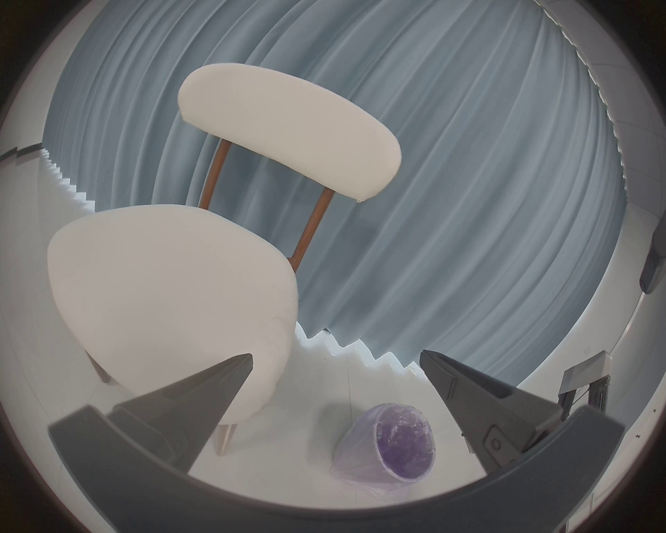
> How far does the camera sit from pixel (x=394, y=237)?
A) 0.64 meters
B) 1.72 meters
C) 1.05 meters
A) 0.64 meters
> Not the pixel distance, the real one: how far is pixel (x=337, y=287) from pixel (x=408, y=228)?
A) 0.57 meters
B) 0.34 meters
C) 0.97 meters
B) 0.34 meters
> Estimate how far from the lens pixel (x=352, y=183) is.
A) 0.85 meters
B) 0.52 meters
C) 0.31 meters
C) 0.31 meters
